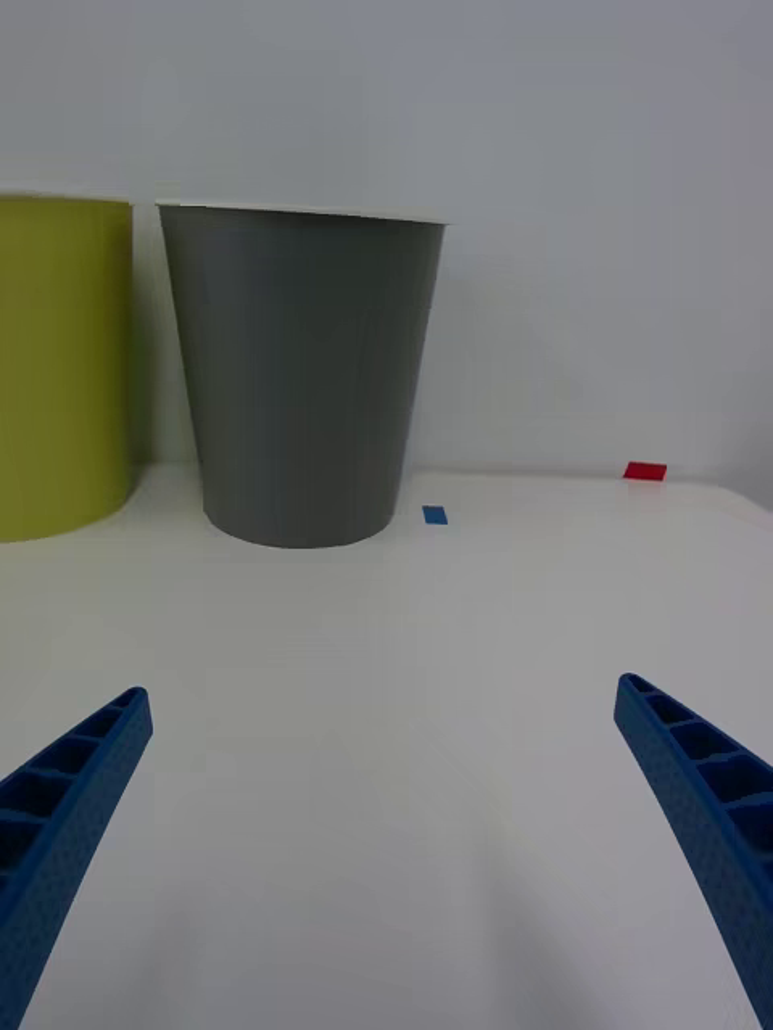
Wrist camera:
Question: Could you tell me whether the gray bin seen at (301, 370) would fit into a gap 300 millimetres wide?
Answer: yes

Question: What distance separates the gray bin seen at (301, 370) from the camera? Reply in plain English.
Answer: The z-distance from the camera to the gray bin seen at (301, 370) is 0.404 metres.

